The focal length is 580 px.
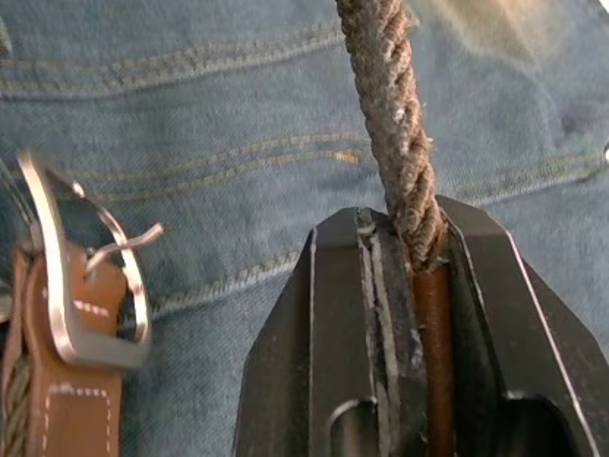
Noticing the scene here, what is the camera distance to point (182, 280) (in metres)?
0.162

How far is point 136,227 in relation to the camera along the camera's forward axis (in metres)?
0.165

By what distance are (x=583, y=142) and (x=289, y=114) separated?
0.169 meters

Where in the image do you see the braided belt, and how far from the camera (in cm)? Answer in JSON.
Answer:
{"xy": [366, 15], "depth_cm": 8.1}

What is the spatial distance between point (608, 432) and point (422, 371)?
19 mm

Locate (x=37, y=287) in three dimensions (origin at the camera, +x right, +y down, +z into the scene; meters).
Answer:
(-0.054, 0.012, 0.122)

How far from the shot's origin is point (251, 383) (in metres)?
0.062

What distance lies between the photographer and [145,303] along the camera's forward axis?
150mm

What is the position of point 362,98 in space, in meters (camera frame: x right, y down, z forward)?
(0.008, -0.019, 0.082)

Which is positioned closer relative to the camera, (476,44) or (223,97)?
(223,97)

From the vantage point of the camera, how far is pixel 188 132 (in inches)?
7.30

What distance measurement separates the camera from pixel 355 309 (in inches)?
2.51

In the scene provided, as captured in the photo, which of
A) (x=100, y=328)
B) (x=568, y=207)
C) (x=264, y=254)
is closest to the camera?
(x=100, y=328)

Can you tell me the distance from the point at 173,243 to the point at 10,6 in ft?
0.298

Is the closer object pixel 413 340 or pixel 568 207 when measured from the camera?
pixel 413 340

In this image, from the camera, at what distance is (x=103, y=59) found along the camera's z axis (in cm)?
18.6

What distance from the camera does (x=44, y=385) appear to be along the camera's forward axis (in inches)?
4.50

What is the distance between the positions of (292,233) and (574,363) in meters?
0.126
